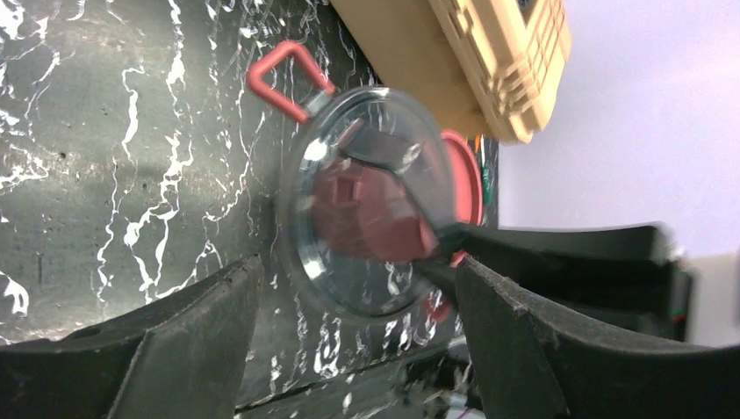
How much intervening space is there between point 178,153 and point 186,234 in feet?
0.264

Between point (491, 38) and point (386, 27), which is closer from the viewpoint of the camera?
point (491, 38)

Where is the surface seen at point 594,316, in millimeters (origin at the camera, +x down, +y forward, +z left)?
(52, 185, -110)

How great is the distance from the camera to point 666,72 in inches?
28.17

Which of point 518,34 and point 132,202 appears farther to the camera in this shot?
point 518,34

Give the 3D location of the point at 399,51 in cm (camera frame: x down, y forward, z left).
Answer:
(-21.4, 51.5, -4.0)

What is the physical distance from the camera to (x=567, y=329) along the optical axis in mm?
74

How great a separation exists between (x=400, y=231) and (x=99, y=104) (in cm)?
28.9

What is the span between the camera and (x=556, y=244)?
212 mm

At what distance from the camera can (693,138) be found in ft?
2.243

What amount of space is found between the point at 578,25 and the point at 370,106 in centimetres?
83.3

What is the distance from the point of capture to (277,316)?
44.4 cm

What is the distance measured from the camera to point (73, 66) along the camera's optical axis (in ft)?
1.006

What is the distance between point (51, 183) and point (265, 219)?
0.646 feet

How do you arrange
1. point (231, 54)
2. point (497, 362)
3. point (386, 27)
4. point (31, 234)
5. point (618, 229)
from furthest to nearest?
point (386, 27), point (231, 54), point (31, 234), point (618, 229), point (497, 362)

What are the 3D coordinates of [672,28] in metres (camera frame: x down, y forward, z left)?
(-0.338, 0.715, -0.567)

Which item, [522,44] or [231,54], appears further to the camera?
[522,44]

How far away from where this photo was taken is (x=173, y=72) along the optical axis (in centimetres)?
36.4

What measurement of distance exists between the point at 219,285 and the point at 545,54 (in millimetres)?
531

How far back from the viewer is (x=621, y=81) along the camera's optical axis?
764 millimetres

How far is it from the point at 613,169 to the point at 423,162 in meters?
0.736

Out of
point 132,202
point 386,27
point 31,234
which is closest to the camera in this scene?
point 31,234

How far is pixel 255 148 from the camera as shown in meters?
0.429
